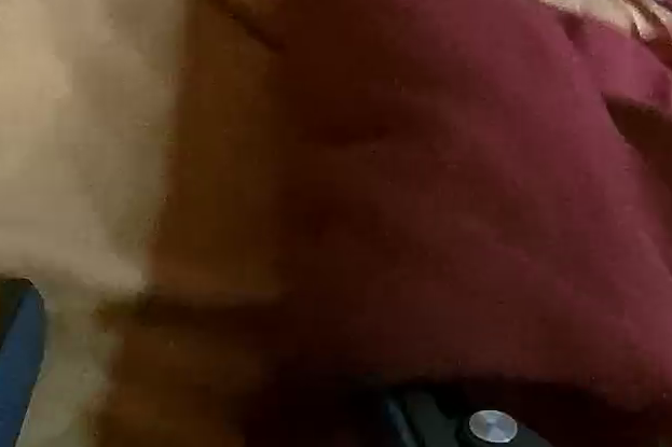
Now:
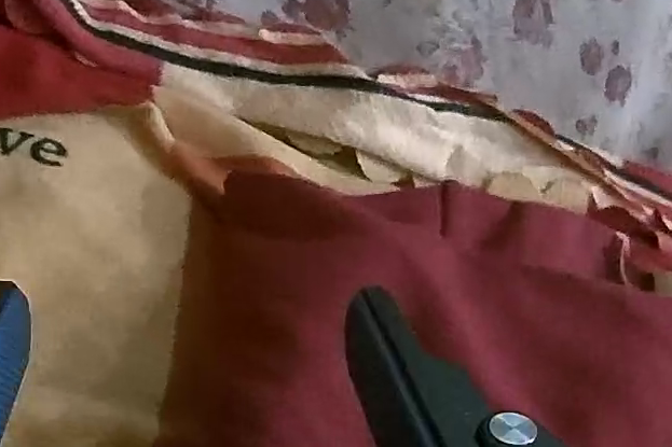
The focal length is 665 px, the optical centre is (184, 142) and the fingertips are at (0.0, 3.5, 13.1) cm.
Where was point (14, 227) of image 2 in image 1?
out of view
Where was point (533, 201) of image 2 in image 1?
[585, 17]
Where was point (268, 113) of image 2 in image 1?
out of view
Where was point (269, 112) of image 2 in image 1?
out of view
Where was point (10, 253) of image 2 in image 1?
out of view
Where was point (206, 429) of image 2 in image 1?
[209, 268]
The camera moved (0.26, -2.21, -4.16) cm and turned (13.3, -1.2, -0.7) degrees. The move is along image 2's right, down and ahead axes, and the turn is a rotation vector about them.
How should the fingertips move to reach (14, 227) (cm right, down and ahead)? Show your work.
Match in image 1: out of view, so can't triangulate
Estimated depth ≈ 20.7 cm
Right of the camera = (x − centre x) × depth ÷ focal length = (14 − 184) × 20.7 ÷ 665 = -5.3 cm
Down from the camera = (y − centre y) × depth ÷ focal length = (227 − 142) × 20.7 ÷ 665 = 2.6 cm
From the fingertips = (right, down, depth) − fingertips = (-5.3, 2.6, 20.7) − (0.0, 3.5, 13.1) = (-5.3, -0.9, 7.6) cm
Between the fingers? no
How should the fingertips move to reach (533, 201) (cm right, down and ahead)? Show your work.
Match in image 1: (585, 17)
Lens distortion: too large to triangulate
Estimated depth ≈ 27.1 cm
Right of the camera ≈ 15.8 cm
Down from the camera ≈ 2.7 cm
From the fingertips = (right, down, depth) − fingertips = (15.8, 2.7, 27.1) − (0.0, 3.5, 13.1) = (15.8, -0.8, 14.0) cm
Between the fingers? no
